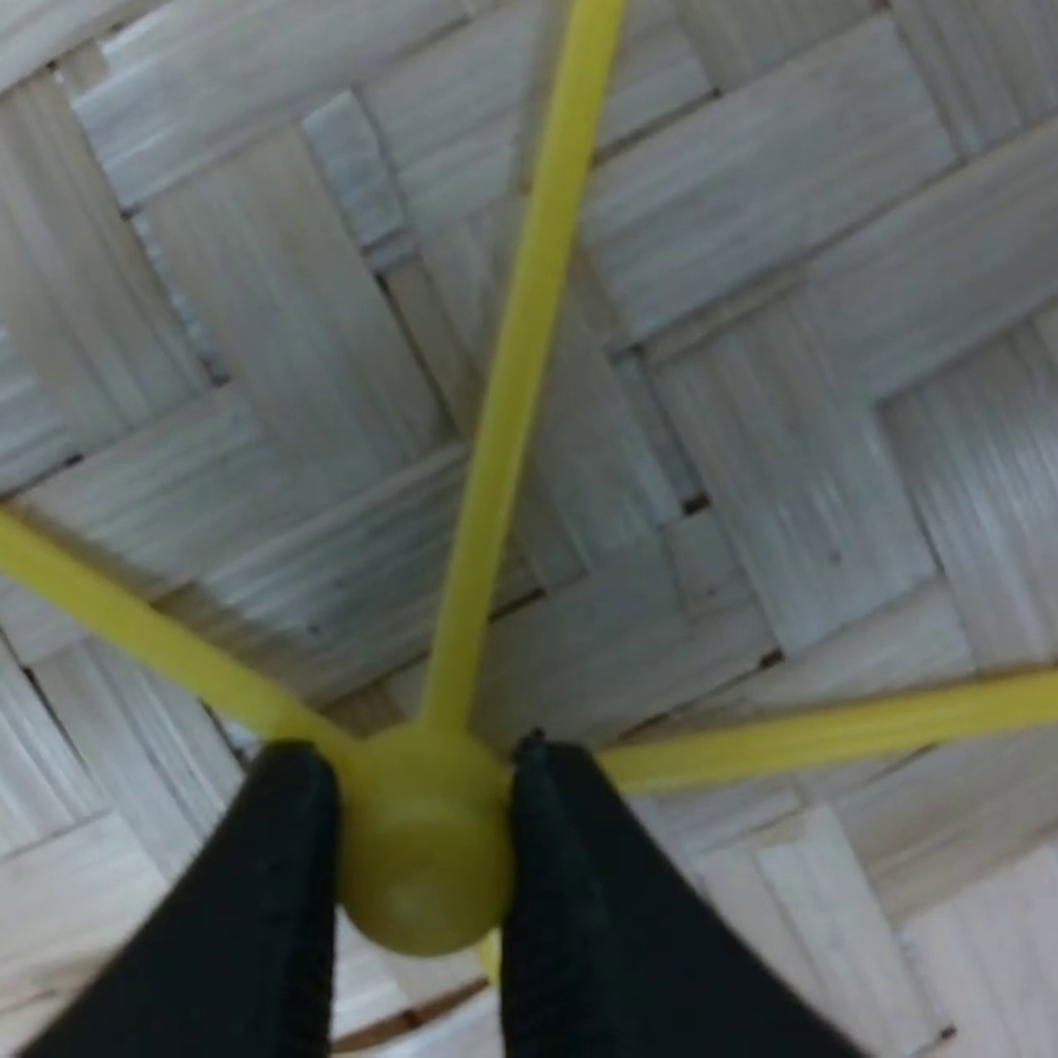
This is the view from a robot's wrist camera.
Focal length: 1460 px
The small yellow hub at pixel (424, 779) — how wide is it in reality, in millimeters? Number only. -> 12
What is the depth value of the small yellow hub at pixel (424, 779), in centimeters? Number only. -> 10.7
